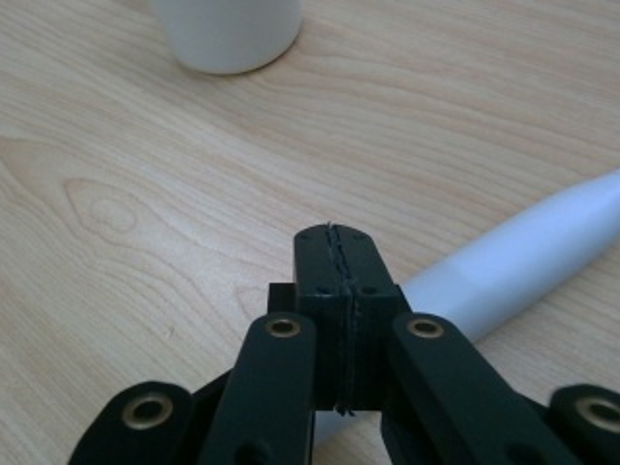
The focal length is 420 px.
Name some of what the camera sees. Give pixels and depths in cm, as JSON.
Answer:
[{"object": "toothbrush", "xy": [553, 241], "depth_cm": 12.9}, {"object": "mug", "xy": [229, 33], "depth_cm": 18.5}]

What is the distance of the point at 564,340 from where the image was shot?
13.2 cm

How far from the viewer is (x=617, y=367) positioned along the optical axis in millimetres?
127

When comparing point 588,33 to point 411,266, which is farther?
point 588,33

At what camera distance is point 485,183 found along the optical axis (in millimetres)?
163

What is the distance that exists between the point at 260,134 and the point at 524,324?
125 mm

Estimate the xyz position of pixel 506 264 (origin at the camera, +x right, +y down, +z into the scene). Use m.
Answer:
(0.058, 0.009, 0.126)

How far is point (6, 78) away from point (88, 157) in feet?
0.29

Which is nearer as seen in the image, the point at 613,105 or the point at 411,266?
the point at 411,266

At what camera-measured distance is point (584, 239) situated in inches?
5.16

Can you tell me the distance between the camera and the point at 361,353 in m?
0.08

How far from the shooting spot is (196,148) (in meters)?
0.18

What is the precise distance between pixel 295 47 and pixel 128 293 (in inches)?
5.67

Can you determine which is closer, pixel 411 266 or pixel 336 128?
pixel 411 266

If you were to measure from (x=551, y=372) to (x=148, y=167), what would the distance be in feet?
0.55

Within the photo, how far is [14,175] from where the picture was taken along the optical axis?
0.607 ft

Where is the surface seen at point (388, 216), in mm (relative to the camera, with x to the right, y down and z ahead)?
(29, -6, 159)

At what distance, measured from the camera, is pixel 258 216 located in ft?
0.54
